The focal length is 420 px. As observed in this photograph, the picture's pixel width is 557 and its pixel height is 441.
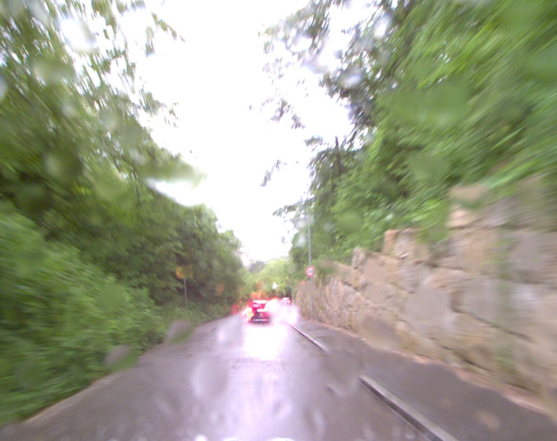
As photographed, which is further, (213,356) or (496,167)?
(213,356)

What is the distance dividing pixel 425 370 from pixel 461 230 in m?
2.50

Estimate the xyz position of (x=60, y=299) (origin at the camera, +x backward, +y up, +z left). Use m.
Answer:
(-9.21, -1.78, 5.05)

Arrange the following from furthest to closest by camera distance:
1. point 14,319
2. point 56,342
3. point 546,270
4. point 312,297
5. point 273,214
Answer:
point 273,214
point 312,297
point 56,342
point 14,319
point 546,270

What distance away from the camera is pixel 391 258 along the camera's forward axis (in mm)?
11102

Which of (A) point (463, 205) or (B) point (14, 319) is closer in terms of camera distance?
(B) point (14, 319)

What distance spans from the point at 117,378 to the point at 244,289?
4797 cm

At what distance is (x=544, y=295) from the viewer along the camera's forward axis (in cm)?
544

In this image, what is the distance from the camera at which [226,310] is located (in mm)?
35764

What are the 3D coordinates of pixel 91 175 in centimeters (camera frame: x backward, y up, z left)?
(-598, 60, 267)

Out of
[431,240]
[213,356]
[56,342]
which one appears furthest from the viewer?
[213,356]

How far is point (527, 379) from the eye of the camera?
17.8ft

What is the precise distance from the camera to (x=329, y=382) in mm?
7092

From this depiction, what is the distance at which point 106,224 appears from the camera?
698 inches

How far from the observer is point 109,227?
55.6ft

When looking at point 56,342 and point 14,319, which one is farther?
point 56,342

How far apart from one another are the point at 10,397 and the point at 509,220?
7.18m

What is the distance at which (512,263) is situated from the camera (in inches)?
239

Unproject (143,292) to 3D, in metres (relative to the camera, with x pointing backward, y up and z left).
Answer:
(-13.91, -2.43, 4.66)

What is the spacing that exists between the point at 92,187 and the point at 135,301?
304 inches

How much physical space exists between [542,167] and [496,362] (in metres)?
2.72

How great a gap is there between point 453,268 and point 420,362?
1812mm

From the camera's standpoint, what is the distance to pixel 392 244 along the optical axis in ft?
37.7
